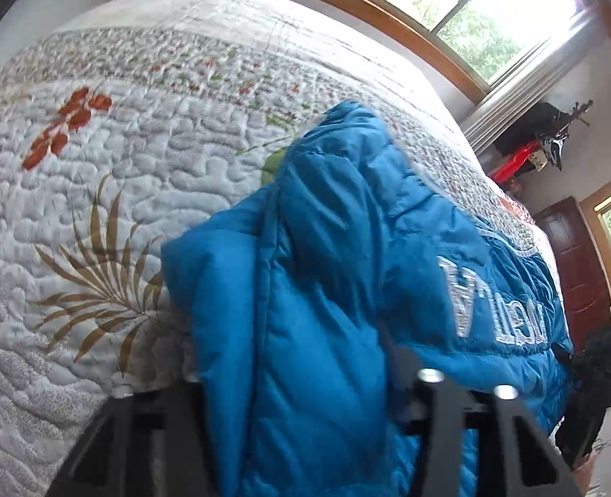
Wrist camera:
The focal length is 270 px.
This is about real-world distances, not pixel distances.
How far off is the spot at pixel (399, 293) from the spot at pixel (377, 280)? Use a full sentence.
The estimated distance from the spot at pixel (399, 293) to the spot at pixel (377, 280) is 1.8 centimetres.
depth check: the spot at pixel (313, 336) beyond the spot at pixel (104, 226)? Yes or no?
No.
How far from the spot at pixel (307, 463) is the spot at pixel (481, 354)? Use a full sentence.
Going straight from the spot at pixel (481, 354) to the spot at pixel (307, 463) covers 12.4 centimetres.
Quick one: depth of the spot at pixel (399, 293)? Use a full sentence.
From the viewpoint of this photo, the spot at pixel (399, 293) is 12.1 centimetres away.
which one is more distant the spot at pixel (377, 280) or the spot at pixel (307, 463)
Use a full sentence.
Between the spot at pixel (377, 280) and the spot at pixel (307, 463), the greater distance from the camera belongs to the spot at pixel (377, 280).
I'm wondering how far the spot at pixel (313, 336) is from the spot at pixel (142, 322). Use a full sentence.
distance from the spot at pixel (142, 322) to the spot at pixel (313, 336) is roughly 8.6 centimetres
